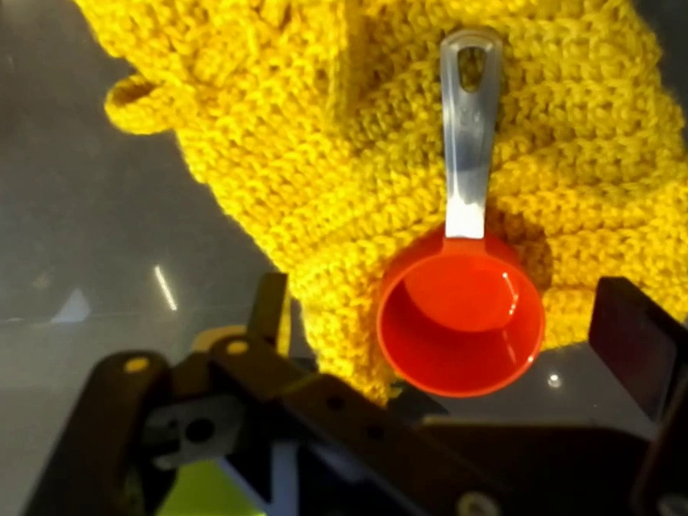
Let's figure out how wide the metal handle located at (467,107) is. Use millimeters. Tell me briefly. The breadth of the metal handle located at (467,107) is about 17 mm.
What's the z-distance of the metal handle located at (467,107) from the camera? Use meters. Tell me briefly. The z-distance from the camera to the metal handle located at (467,107) is 0.189 m.
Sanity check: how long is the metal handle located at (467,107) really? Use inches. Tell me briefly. Measured end to end, the metal handle located at (467,107) is approximately 2.8 in.
